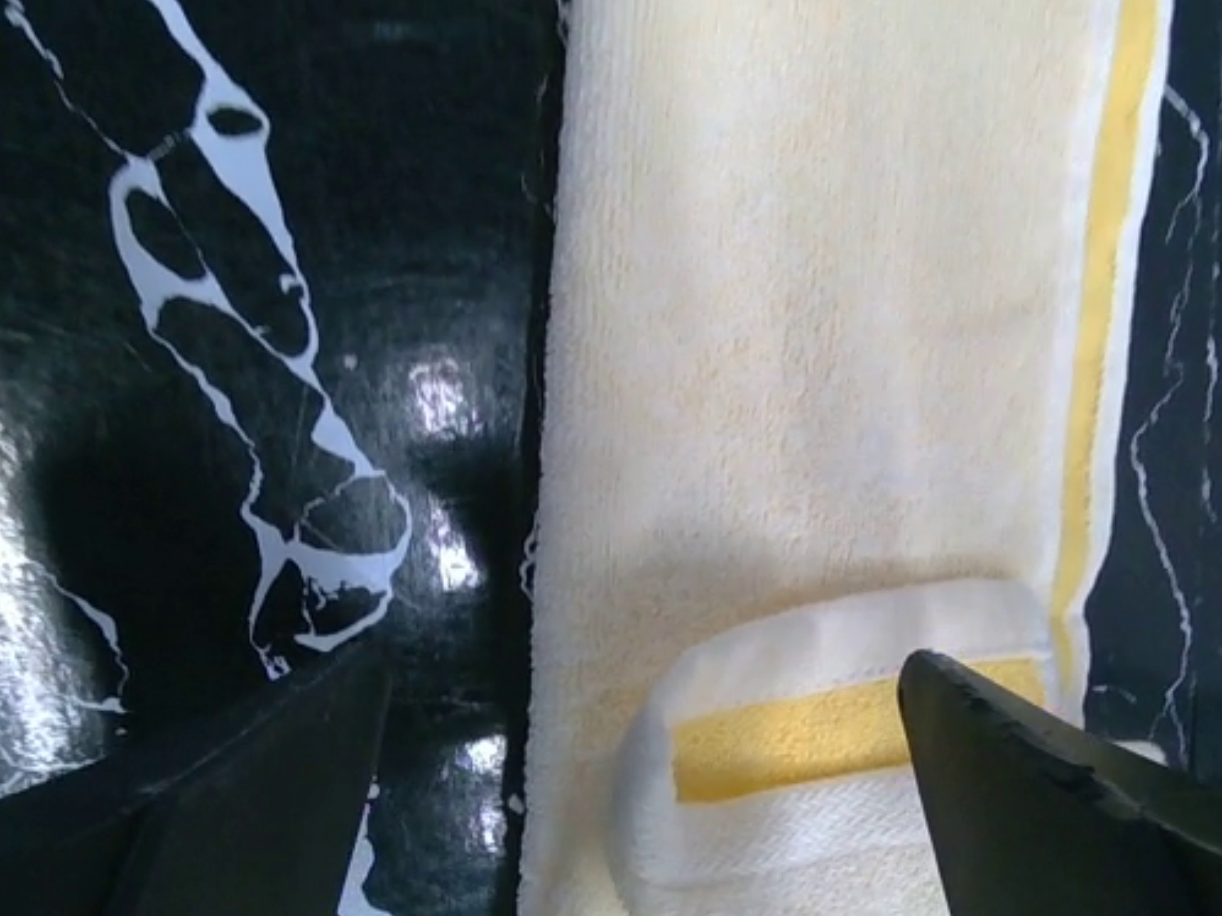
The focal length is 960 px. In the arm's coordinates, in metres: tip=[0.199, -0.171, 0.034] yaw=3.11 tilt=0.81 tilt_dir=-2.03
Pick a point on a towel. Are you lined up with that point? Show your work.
Towel: at (855, 180)
Spot straight below the gripper: (600, 654)
Error right in the image ≈ 0.049 m
Error up in the image ≈ 0.085 m
Image right, in the arm's axes = (cos(yaw), sin(yaw)) = (cos(3.11), sin(3.11)) = (-1.000, 0.032)
Image up, in the arm's axes = (-sin(yaw), cos(yaw)) = (-0.032, -1.000)
Move = error right × image right + error up × image up = 0.049 × (-1.000, 0.032) + 0.085 × (-0.032, -1.000) = (-0.052, -0.083) m
New position = tip + move = (0.199, -0.171) + (-0.052, -0.083) = (0.147, -0.254) m
Distance to move = √((-0.052)² + (-0.083)²) = 0.098 m
Lined up (within 0.02 m)? 0.098 ≥ 0.02, so no
